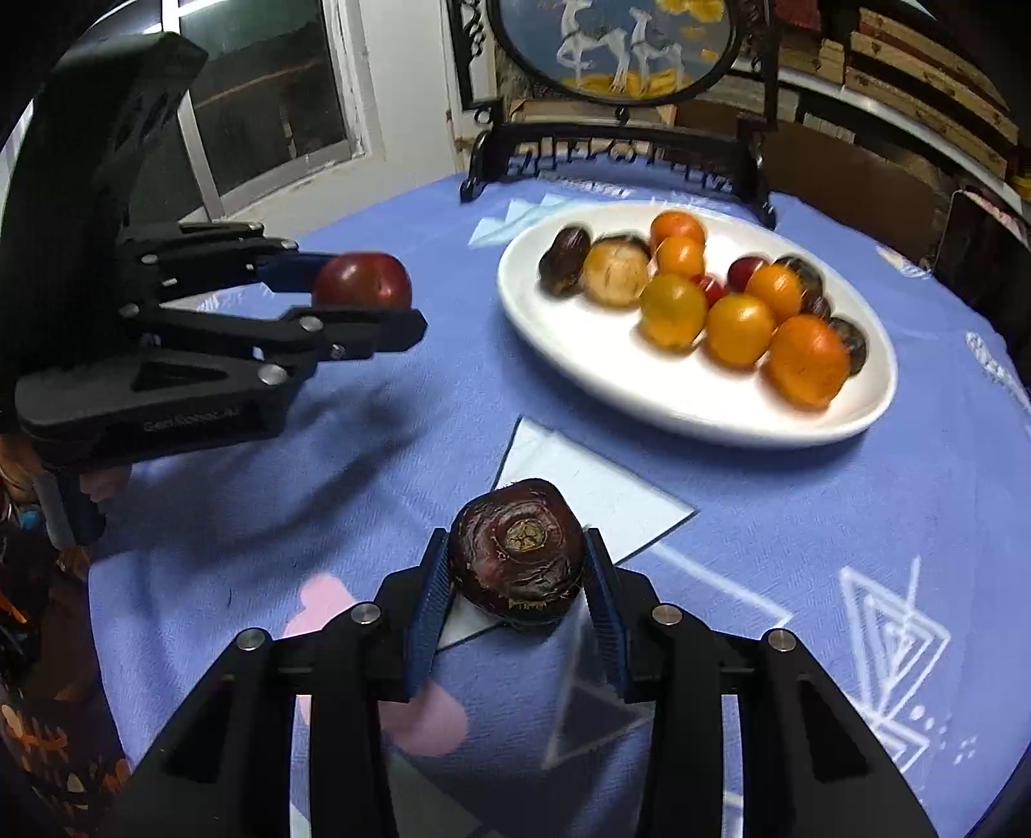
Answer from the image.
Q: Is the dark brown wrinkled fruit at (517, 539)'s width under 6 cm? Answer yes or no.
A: yes
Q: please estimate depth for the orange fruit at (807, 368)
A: ~14.8 cm
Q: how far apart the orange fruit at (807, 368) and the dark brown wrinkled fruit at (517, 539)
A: ~15.4 cm
